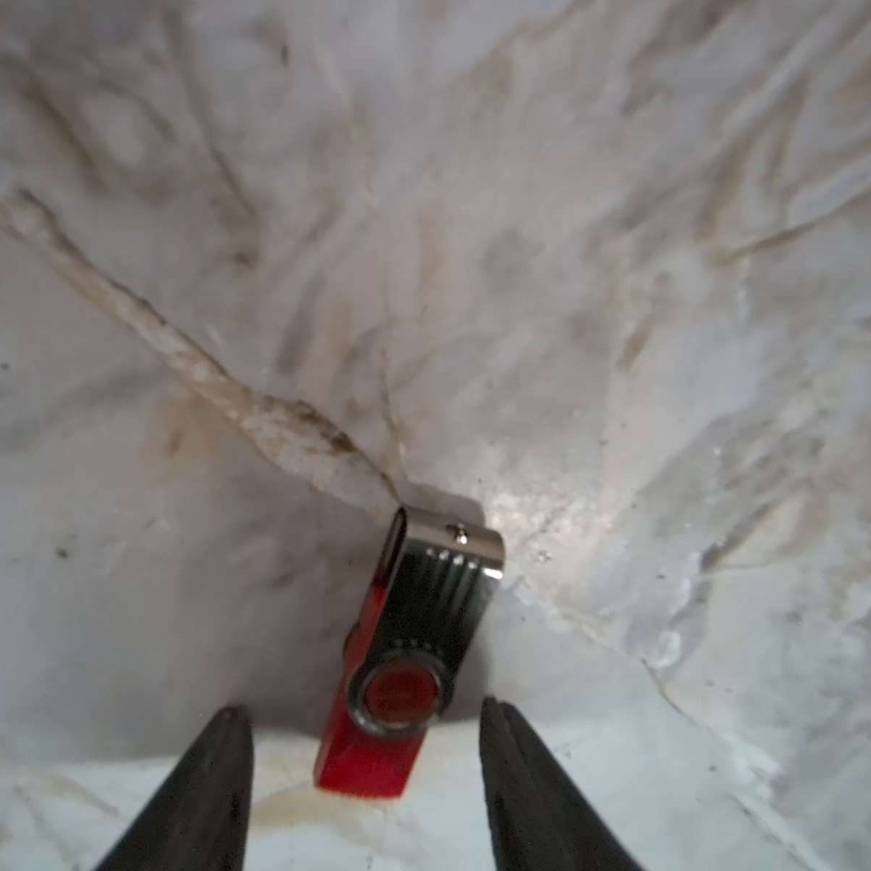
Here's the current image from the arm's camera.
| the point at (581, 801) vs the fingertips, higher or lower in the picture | lower |
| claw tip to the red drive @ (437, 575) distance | 3.7 cm |
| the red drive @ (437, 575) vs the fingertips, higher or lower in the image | higher |
